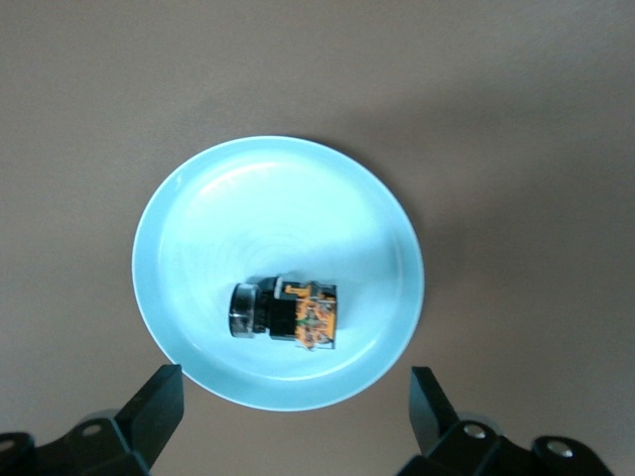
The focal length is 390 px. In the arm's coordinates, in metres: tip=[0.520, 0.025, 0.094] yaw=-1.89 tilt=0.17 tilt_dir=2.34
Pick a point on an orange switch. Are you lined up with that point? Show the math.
Orange switch: at (288, 312)
Spot straight below the gripper: (312, 316)
Error right in the image ≈ -0.015 m
Error up in the image ≈ 0.003 m
Image right, in the arm's axes = (cos(yaw), sin(yaw)) = (cos(-1.89), sin(-1.89)) = (-0.314, -0.949)
Image up, in the arm's axes = (-sin(yaw), cos(yaw)) = (0.949, -0.314)
Move = error right · image right + error up · image up = -0.015 · (-0.314, -0.949) + 0.003 · (0.949, -0.314) = (0.008, 0.013) m
Goal = tip + move = (0.520, 0.025) + (0.008, 0.013) = (0.528, 0.038) m
Distance to move = √(0.008² + 0.013²) = 0.015 m
Lined up (within 0.02 m)? 0.015 < 0.02, so yes
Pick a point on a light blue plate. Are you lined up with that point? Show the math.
Light blue plate: at (277, 197)
Spot straight below the gripper: (312, 316)
Error right in the image ≈ -0.023 m
Error up in the image ≈ 0.069 m
Image right, in the arm's axes = (cos(yaw), sin(yaw)) = (cos(-1.89), sin(-1.89)) = (-0.314, -0.949)
Image up, in the arm's axes = (-sin(yaw), cos(yaw)) = (0.949, -0.314)
Move = error right · image right + error up · image up = -0.023 · (-0.314, -0.949) + 0.069 · (0.949, -0.314) = (0.073, 0.000) m
Goal = tip + move = (0.520, 0.025) + (0.073, 0.000) = (0.593, 0.025) m
Distance to move = √(0.073² + 0.000²) = 0.073 m
Lined up (within 0.02 m)? 0.073 ≥ 0.02, so no
